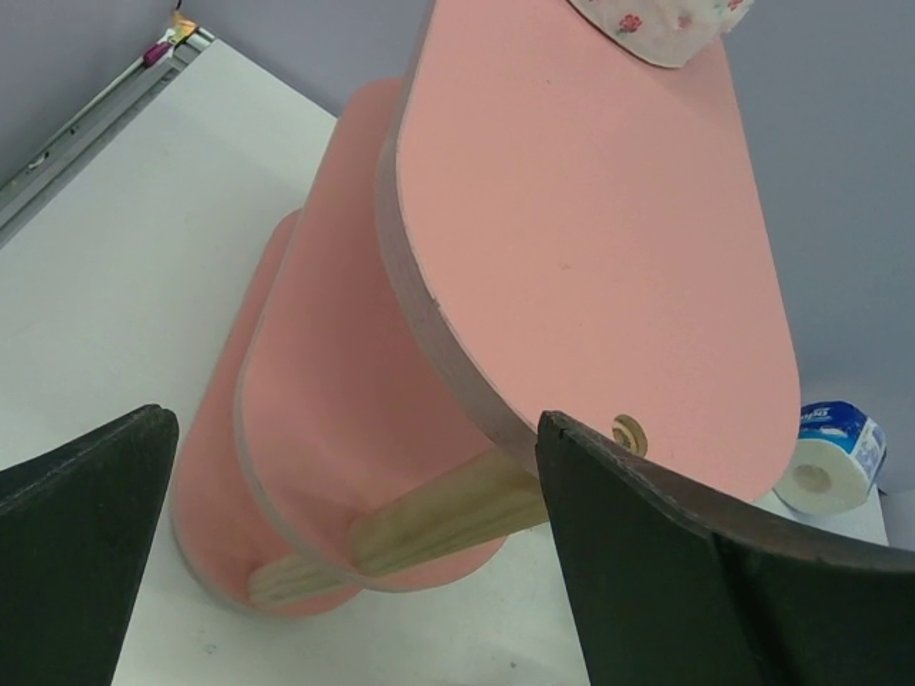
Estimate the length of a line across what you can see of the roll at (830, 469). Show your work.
Actual size: about 14.5 cm
Edges: (815, 513), (853, 405)
Size in pixels = sqrt((853 - 815)^2 + (513 - 405)^2) = 114 px
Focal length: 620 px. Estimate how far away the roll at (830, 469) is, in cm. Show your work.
Depth = focal length * actual size / size in pixels = 620 * 14.5 / 114 = 78.9 cm
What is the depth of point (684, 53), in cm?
29.9
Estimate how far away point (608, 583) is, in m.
0.103
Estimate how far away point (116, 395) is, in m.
0.476
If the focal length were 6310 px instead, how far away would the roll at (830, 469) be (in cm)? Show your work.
Depth = focal length * actual size / size in pixels = 6310 * 14.5 / 114 = 802.6 cm
